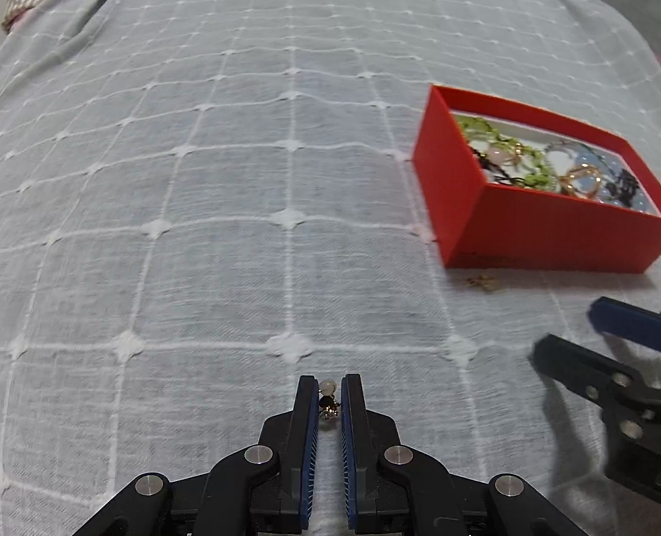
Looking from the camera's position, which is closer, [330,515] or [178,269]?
[330,515]

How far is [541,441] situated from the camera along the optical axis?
109 millimetres

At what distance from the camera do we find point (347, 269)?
0.151m

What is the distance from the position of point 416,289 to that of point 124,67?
386mm

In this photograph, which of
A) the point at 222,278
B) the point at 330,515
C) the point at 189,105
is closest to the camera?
the point at 330,515

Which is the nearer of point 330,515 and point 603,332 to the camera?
point 330,515

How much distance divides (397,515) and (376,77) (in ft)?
1.032

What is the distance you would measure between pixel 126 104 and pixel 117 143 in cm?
6.9

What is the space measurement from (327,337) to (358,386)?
0.030m

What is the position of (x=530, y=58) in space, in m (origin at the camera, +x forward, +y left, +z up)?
(0.394, -0.307, 0.332)

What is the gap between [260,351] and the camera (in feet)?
0.410

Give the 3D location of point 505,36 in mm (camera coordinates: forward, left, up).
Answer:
(421, -288, 393)

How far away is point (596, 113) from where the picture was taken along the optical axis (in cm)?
32.0

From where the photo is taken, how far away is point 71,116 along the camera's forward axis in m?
0.228

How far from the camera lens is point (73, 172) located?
179 millimetres

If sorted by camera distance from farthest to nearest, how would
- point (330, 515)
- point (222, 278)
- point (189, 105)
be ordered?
point (189, 105), point (222, 278), point (330, 515)

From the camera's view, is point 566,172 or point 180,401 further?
point 566,172

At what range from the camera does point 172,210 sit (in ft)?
0.536

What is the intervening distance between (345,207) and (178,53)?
306mm

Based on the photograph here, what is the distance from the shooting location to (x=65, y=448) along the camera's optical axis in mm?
88

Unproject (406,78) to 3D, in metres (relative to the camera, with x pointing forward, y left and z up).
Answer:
(0.283, -0.070, 0.180)

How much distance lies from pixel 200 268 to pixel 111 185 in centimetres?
9.5

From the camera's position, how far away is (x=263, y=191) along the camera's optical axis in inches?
6.93
